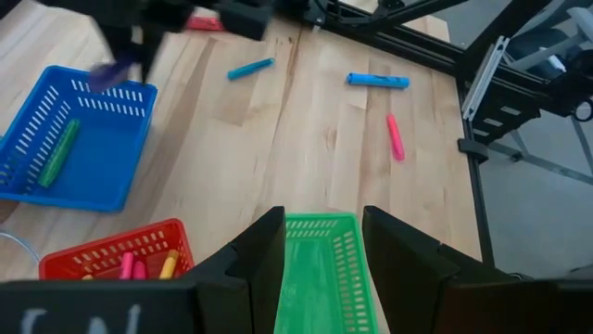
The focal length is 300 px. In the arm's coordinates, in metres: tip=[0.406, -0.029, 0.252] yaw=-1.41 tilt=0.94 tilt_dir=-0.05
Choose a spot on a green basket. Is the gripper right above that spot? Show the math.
Green basket: at (326, 305)
Spot straight below the gripper: (243, 310)
Gap right in the picture ≈ 0.093 m
Gap up in the picture ≈ 0.008 m
Picture right, in the arm's axes = (cos(yaw), sin(yaw)) = (cos(-1.41), sin(-1.41)) = (0.160, -0.987)
Picture up, in the arm's axes = (-sin(yaw), cos(yaw)) = (0.987, 0.160)
Move = gap right · picture right + gap up · picture up = 0.093 · (0.160, -0.987) + 0.008 · (0.987, 0.160) = (0.023, -0.091) m
Target = tip + move = (0.406, -0.029) + (0.023, -0.091) = (0.429, -0.120) m
Length of the move = √(0.023² + (-0.091)²) = 0.094 m
Lined up (within 0.02 m)? 0.094 ≥ 0.02, so no
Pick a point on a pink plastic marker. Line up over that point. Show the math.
Pink plastic marker: at (394, 133)
Spot straight below the gripper: (243, 310)
Gap right in the picture ≈ 0.214 m
Gap up in the picture ≈ 0.269 m
Picture right, in the arm's axes = (cos(yaw), sin(yaw)) = (cos(-1.41), sin(-1.41)) = (0.160, -0.987)
Picture up, in the arm's axes = (-sin(yaw), cos(yaw)) = (0.987, 0.160)
Move = gap right · picture right + gap up · picture up = 0.214 · (0.160, -0.987) + 0.269 · (0.987, 0.160) = (0.300, -0.168) m
Target = tip + move = (0.406, -0.029) + (0.300, -0.168) = (0.706, -0.197) m
Length of the move = √(0.300² + (-0.168)²) = 0.344 m
Lined up before moving (within 0.02 m)? 0.344 ≥ 0.02, so no
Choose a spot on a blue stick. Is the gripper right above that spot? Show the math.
Blue stick: at (244, 70)
Spot straight below the gripper: (243, 310)
Gap right in the picture ≈ -0.037 m
Gap up in the picture ≈ 0.330 m
Picture right, in the arm's axes = (cos(yaw), sin(yaw)) = (cos(-1.41), sin(-1.41)) = (0.160, -0.987)
Picture up, in the arm's axes = (-sin(yaw), cos(yaw)) = (0.987, 0.160)
Move = gap right · picture right + gap up · picture up = -0.037 · (0.160, -0.987) + 0.330 · (0.987, 0.160) = (0.320, 0.089) m
Target = tip + move = (0.406, -0.029) + (0.320, 0.089) = (0.726, 0.060) m
Length of the move = √(0.320² + 0.089²) = 0.332 m
Lined up (within 0.02 m)? 0.332 ≥ 0.02, so no
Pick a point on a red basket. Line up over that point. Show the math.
Red basket: at (94, 258)
Spot straight below the gripper: (243, 310)
Gap right in the picture ≈ -0.146 m
Gap up in the picture ≈ 0.035 m
Picture right, in the arm's axes = (cos(yaw), sin(yaw)) = (cos(-1.41), sin(-1.41)) = (0.160, -0.987)
Picture up, in the arm's axes = (-sin(yaw), cos(yaw)) = (0.987, 0.160)
Move = gap right · picture right + gap up · picture up = -0.146 · (0.160, -0.987) + 0.035 · (0.987, 0.160) = (0.011, 0.150) m
Target = tip + move = (0.406, -0.029) + (0.011, 0.150) = (0.417, 0.121) m
Length of the move = √(0.011² + 0.150²) = 0.150 m
Lined up before moving (within 0.02 m)? 0.150 ≥ 0.02, so no
